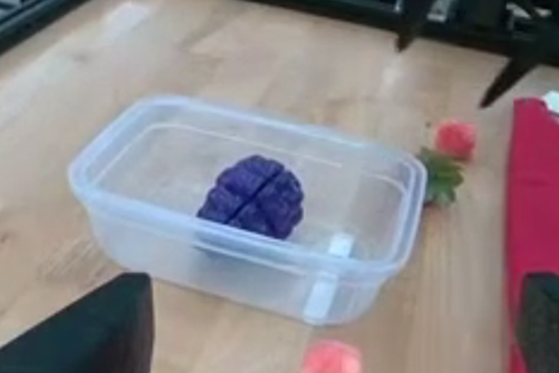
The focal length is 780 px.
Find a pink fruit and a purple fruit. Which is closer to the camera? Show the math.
Pink fruit: pixel (330, 362), depth ≈ 32.8 cm
Purple fruit: pixel (252, 204), depth ≈ 39.8 cm
Comparison: 32.8 < 39.8
Answer: pink fruit
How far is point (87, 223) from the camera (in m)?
0.431
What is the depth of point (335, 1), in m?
0.767
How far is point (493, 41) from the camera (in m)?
0.737
